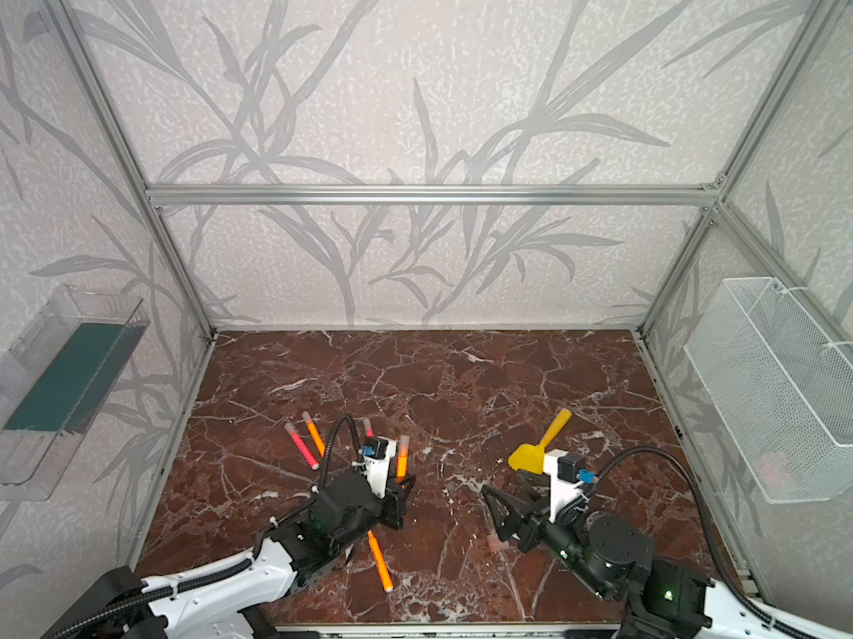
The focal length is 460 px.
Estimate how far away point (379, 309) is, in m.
1.237
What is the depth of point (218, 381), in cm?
113.3
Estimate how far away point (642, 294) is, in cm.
120.1
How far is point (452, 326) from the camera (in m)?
1.259
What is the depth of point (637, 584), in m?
0.538
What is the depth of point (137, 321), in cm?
77.3
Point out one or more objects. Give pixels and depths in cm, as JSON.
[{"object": "white wire mesh basket", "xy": [808, 421], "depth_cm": 63.4}]
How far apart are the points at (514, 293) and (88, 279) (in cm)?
93.3
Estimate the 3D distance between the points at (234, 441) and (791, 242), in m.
1.150
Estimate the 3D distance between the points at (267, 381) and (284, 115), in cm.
58.2
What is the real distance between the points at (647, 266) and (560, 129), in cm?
44.1
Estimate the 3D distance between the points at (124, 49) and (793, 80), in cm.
114.1
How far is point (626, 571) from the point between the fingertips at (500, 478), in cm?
21.7
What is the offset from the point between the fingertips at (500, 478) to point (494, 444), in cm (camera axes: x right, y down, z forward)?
5.0, -0.2, 30.6
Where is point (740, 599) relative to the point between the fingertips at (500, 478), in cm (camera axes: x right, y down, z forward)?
23.6, 9.4, -18.6
